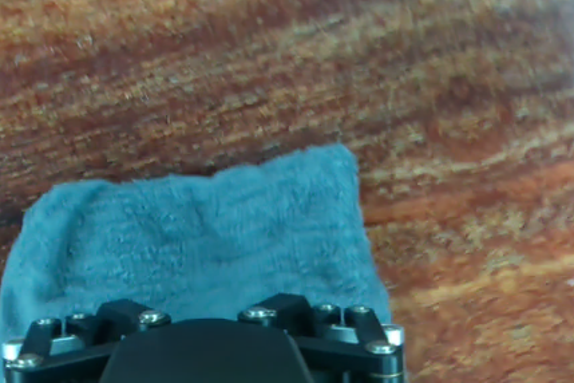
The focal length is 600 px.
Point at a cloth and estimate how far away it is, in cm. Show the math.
Location: (190, 244)
Edges: (2, 287), (364, 231)
Size in the image = √((364 − 2)² + (287 − 231)²) = 366 px
Physical size ≈ 16.9 cm
Depth = focal length × physical size ÷ size in the image = 600 × 16.9 ÷ 366 = 27.7 cm
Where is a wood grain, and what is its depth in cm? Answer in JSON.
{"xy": [118, 40], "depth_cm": 31.8}
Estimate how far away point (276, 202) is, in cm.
28.9
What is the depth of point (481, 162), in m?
0.319
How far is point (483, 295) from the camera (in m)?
0.316
